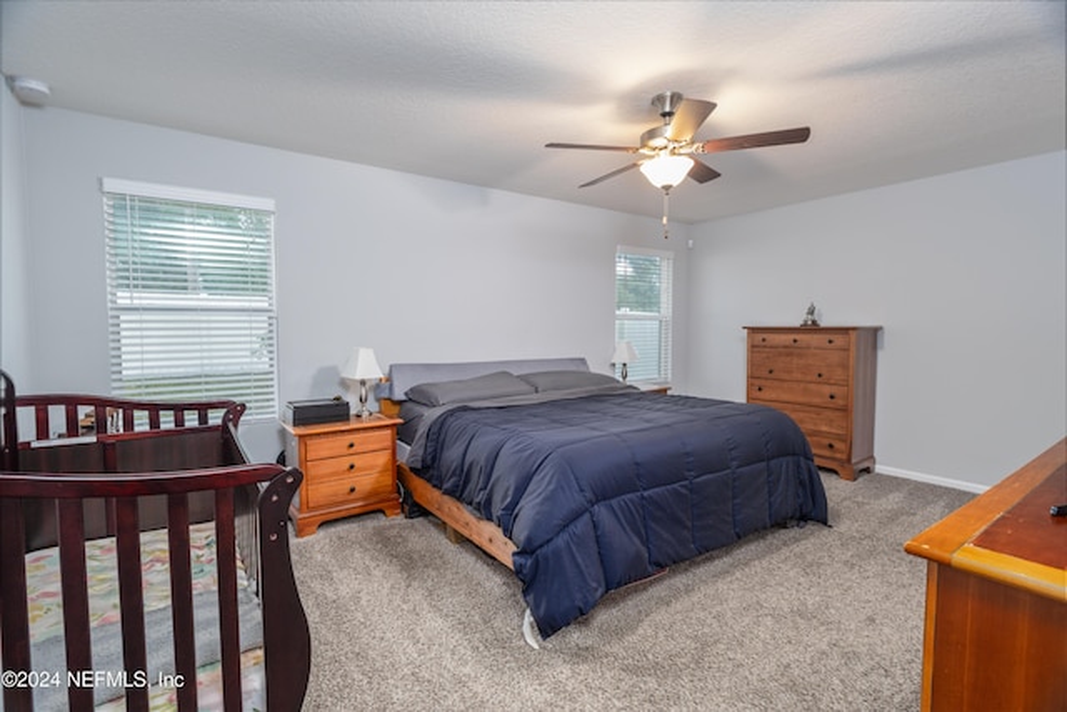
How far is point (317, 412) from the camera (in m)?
3.06
